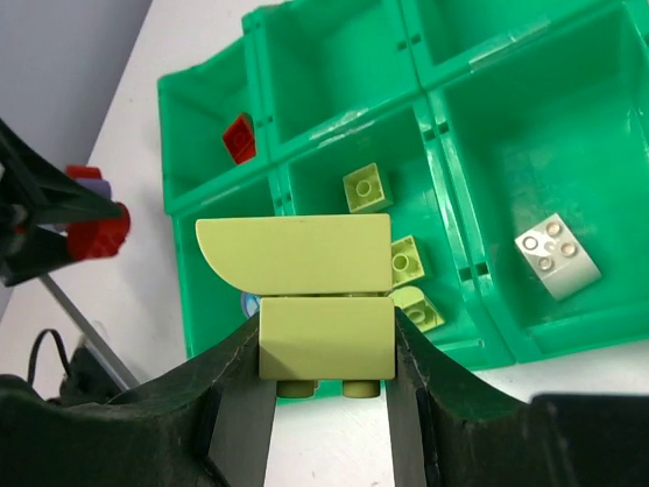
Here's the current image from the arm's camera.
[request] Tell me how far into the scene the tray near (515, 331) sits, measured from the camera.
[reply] 26.4 centimetres
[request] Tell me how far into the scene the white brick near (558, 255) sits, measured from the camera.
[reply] 28.8 centimetres
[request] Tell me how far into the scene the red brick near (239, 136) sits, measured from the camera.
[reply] 43.9 centimetres
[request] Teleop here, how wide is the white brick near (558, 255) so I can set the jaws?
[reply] 3.2 centimetres
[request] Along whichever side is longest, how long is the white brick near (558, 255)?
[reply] 4.9 centimetres
